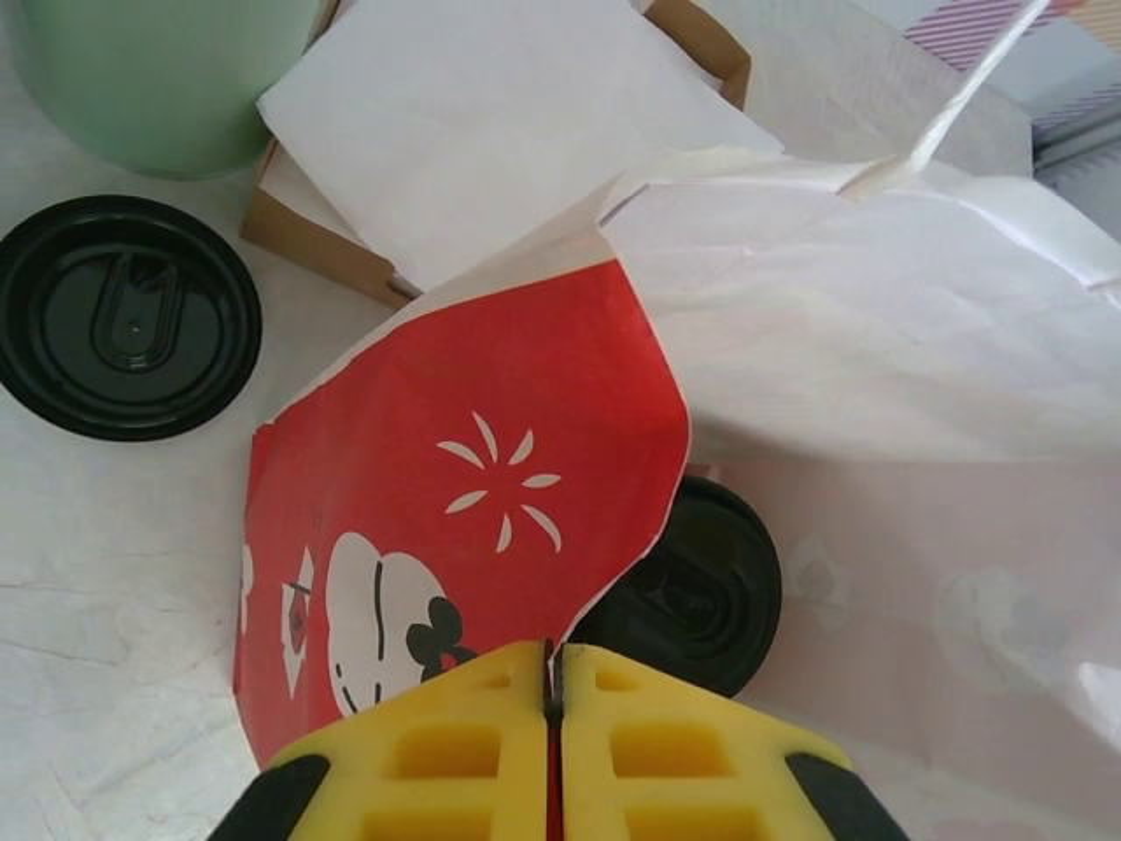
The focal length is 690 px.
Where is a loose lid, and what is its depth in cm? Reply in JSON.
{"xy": [125, 316], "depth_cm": 26.4}
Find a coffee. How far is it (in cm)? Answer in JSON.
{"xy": [692, 586], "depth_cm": 24.3}
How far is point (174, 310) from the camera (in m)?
0.271
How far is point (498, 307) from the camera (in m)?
0.106
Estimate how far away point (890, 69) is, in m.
0.551
